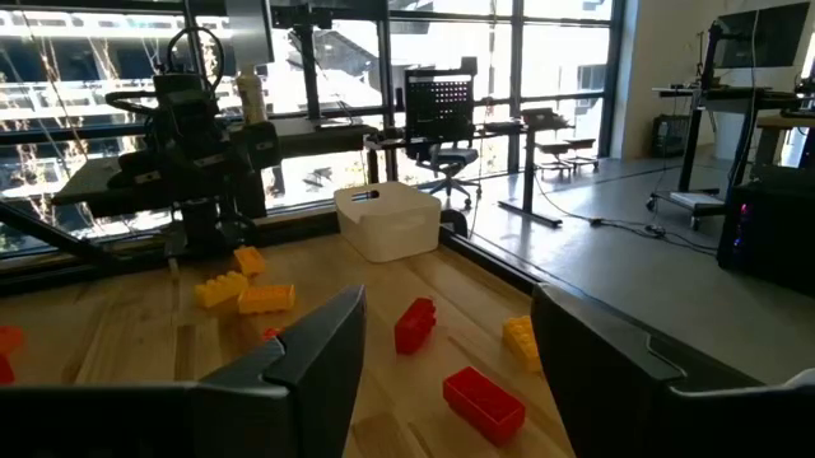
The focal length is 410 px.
Input: How far forward of the tool tip is the yellow block @ <518, 335>, along the tool axis?
Output: About 259 mm along the axis.
Input: Along the gripper's pointing direction, would the red block @ <476, 398> lie beyond a 400 mm advance? Reply YES or NO.
Output: NO
Input: How much do I need to move up or down, in my own frame, to center the gripper on the red block @ <476, 398>?
Output: Should be 191 mm down.
Input: From the hand camera, give the yellow block @ <518, 335>'s vertical offset from the gripper centerline.
Output: That's 191 mm down, gripper frame.
Input: Which way, and how far, should the hand shift sideways to be centered on the yellow block @ <518, 335>?
Output: About 94 mm right.
